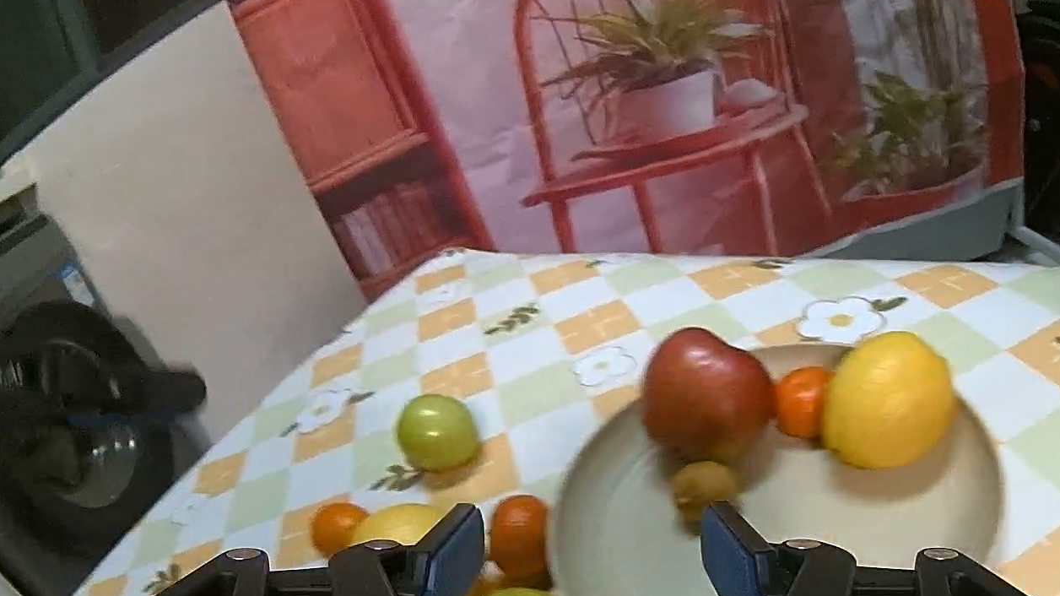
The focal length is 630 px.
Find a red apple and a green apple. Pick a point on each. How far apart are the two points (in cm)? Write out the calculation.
Red apple: at (705, 398), depth: about 27.1 cm
Green apple: at (437, 432), depth: about 35.0 cm
Difference across the image: about 13.9 cm
Depth difference = 35.0 - 27.1 = 7.9 cm
Total distance = sqrt(difference across the image^2 + depth difference^2) = sqrt(13.9^2 + 7.9^2) = 16.0 cm
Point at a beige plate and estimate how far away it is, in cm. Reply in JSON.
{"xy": [942, 521], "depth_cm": 22.8}
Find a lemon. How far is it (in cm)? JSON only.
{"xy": [887, 403], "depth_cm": 23.8}
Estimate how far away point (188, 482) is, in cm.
46.0
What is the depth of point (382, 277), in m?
0.887
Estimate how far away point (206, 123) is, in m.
0.969
